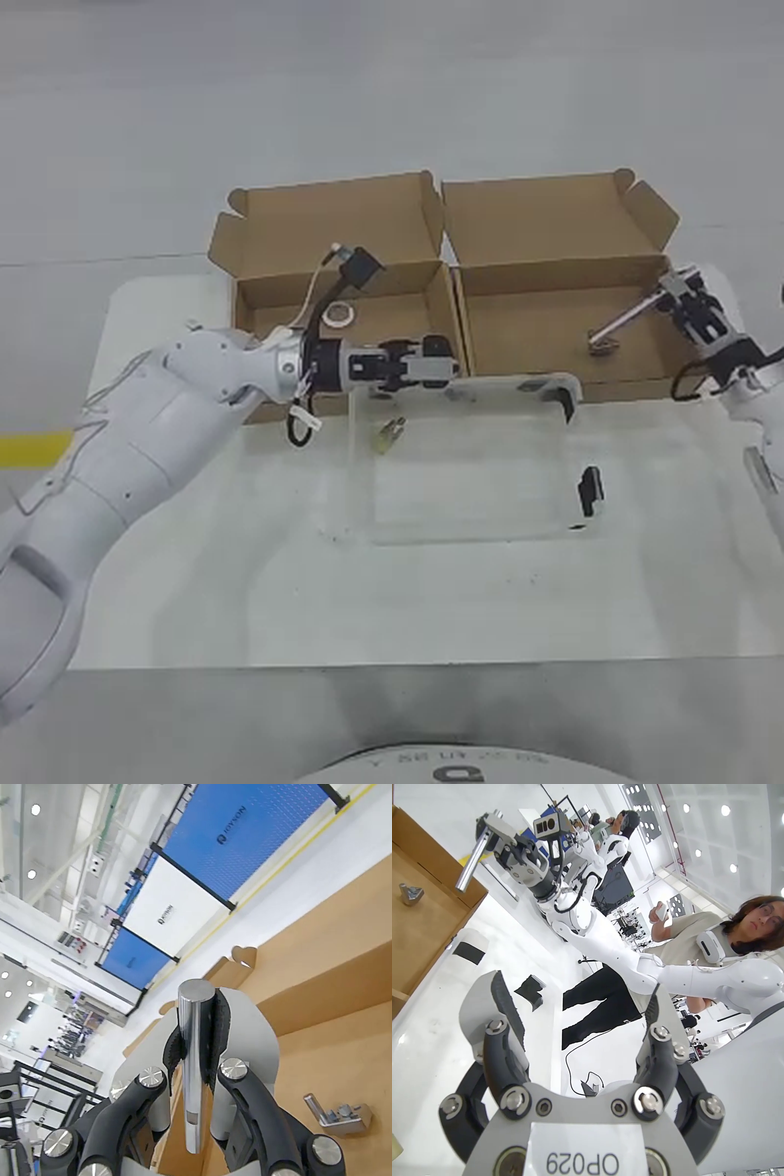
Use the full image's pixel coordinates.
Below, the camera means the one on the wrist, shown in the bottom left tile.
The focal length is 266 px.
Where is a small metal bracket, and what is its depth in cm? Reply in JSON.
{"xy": [338, 1116], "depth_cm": 22.5}
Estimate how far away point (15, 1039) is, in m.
5.225
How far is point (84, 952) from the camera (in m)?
4.249
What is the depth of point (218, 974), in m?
0.468
